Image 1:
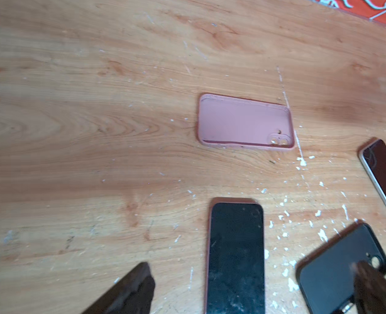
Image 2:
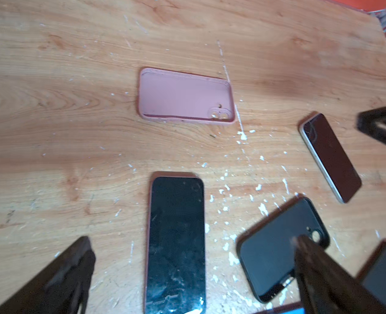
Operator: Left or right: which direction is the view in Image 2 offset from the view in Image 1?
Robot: Right.
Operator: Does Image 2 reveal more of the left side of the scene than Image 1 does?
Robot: No.
